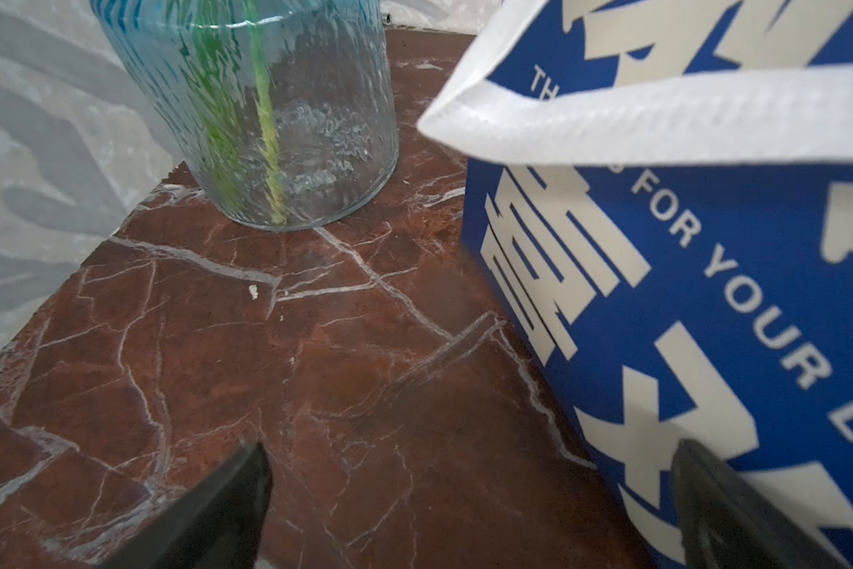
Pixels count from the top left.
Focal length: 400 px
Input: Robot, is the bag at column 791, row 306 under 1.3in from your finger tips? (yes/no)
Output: no
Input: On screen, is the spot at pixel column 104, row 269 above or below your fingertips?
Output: above
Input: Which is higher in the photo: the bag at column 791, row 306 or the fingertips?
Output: the bag at column 791, row 306
